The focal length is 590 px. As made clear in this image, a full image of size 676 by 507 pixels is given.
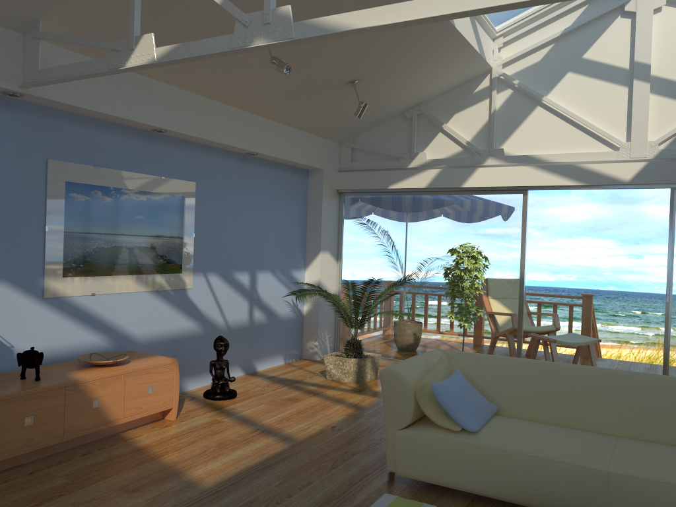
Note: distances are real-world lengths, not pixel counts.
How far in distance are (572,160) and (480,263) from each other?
136 centimetres

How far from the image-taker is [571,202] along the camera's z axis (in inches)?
466

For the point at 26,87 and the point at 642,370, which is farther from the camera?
the point at 642,370

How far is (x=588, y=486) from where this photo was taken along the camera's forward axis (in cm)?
276

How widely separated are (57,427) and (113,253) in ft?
4.59

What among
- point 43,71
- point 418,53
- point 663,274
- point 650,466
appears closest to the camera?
point 650,466

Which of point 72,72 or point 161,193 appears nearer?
point 72,72

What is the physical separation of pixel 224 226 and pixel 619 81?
4005 mm

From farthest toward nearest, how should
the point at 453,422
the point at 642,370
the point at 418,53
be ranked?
1. the point at 642,370
2. the point at 418,53
3. the point at 453,422

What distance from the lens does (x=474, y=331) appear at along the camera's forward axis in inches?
247

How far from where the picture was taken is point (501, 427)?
10.6ft

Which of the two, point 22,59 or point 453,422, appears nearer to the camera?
point 453,422

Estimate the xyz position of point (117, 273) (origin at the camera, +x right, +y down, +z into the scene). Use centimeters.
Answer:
(-168, 15, 447)

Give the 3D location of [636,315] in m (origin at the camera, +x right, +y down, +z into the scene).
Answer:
(5.79, 1.21, 11.35)

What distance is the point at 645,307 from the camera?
11286 millimetres

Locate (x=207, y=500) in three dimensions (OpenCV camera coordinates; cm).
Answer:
(-67, 127, 302)

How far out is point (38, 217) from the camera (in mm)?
3900

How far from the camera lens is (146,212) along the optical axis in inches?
185

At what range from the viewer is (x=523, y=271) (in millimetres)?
6003

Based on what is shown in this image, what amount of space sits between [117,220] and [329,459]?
7.77ft

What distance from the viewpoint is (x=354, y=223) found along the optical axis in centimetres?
698

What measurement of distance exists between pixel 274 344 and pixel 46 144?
3.21 metres

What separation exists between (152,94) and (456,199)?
3.37 meters
